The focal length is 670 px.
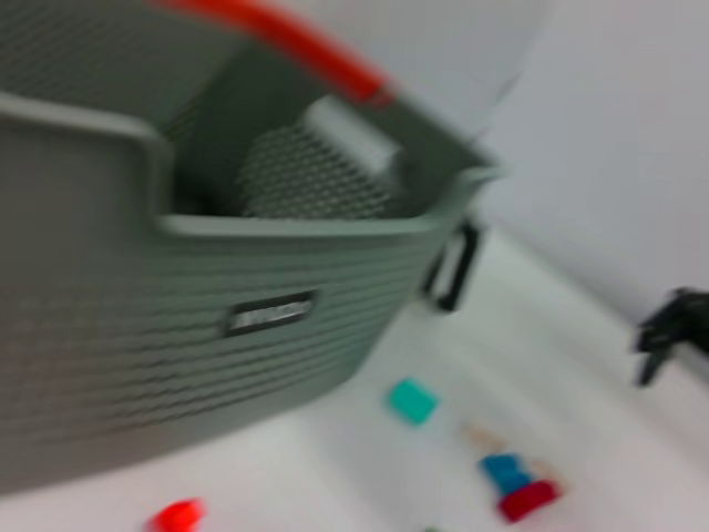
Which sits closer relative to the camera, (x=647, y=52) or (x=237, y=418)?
(x=237, y=418)

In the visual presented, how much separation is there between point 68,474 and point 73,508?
1.5cm

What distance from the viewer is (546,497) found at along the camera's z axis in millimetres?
476

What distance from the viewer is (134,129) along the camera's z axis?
20.5cm

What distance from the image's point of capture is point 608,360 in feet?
2.576

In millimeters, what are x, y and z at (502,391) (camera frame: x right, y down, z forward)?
(137, 108, 600)

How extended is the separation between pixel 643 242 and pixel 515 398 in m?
0.429

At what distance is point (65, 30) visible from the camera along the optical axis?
431mm

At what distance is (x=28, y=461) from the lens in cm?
28.7

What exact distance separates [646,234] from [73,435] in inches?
32.21

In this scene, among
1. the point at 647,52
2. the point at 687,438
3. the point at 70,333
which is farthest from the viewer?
the point at 647,52

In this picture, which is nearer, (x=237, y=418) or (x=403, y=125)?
(x=237, y=418)

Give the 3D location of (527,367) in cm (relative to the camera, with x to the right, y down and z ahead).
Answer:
(17.7, 9.6, 66.6)

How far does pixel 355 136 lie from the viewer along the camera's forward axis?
2.519 ft

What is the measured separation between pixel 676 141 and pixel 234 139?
24.01 inches

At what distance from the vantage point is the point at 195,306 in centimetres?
28.6

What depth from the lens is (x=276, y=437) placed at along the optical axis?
1.349ft

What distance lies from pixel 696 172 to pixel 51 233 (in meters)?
0.854

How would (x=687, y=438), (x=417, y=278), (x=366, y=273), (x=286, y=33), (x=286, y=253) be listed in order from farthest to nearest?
(x=687, y=438) → (x=286, y=33) → (x=417, y=278) → (x=366, y=273) → (x=286, y=253)

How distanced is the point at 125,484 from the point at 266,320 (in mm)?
106

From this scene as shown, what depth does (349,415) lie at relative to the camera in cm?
46.4

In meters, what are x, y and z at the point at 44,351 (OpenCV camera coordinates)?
(-0.111, 0.030, 0.249)

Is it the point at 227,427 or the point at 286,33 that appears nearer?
the point at 227,427
